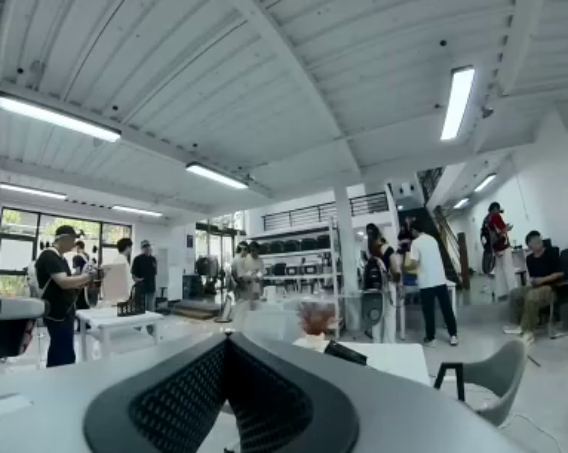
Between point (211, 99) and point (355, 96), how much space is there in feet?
5.01

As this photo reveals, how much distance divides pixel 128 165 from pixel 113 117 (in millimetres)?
1263

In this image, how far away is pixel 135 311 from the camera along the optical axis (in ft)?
5.63

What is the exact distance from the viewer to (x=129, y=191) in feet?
12.28

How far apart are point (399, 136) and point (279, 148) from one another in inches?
70.39

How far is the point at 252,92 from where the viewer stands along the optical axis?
2.04 metres

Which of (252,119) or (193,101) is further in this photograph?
(252,119)

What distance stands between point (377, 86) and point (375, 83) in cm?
4.9

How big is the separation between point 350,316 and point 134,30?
15.150 feet

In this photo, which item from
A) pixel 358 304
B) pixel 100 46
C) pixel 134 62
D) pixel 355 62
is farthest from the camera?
pixel 358 304

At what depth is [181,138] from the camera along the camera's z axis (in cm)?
257.2

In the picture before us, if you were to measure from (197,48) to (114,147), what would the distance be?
1.97 metres

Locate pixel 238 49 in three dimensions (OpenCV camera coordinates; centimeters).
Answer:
(-30.2, -143.7, 151.1)

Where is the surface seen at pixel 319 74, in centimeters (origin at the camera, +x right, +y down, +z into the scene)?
(38.8, -141.1, 191.2)

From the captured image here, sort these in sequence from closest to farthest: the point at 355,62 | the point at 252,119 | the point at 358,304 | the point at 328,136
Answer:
1. the point at 355,62
2. the point at 252,119
3. the point at 328,136
4. the point at 358,304

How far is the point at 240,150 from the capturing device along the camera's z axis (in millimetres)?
3124

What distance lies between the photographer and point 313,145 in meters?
3.21

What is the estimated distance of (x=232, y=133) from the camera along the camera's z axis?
2690 millimetres

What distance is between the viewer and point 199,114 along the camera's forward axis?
2.21 meters

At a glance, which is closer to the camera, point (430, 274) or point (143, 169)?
point (430, 274)

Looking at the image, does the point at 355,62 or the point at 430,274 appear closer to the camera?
the point at 355,62

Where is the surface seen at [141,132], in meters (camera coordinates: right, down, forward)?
(-1.679, -1.176, 2.237)

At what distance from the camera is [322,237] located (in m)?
3.98
